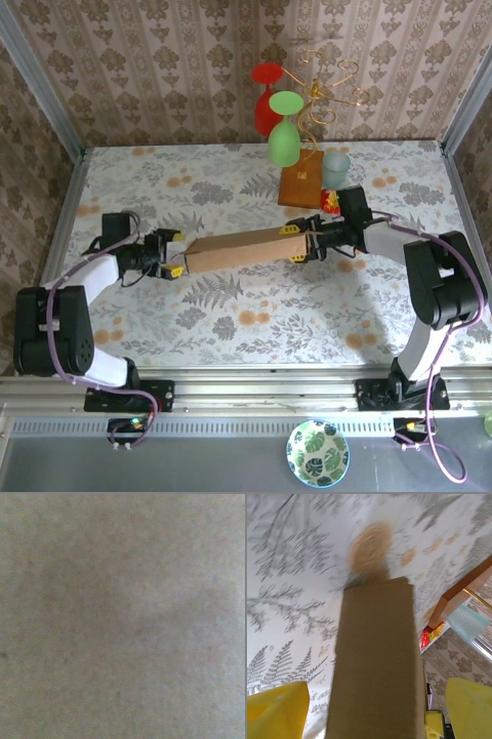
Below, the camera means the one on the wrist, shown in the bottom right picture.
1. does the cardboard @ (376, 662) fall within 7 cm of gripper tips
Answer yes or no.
yes
